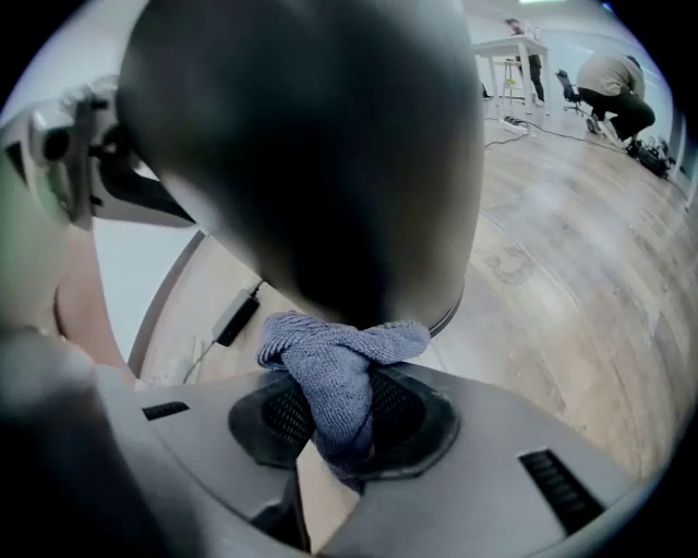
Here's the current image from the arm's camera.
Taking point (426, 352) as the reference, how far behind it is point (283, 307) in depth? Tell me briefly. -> About 4.9in further away.
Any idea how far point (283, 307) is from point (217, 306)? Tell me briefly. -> About 10.2in.
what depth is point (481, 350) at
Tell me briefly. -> 5.3in.
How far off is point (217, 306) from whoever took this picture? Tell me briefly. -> Somewhere near 15.0in.
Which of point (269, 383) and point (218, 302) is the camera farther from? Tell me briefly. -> Point (218, 302), I'd say.
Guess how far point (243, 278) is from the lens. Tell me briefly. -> Close to 15.8in.
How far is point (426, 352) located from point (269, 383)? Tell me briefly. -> Roughly 6.2in.
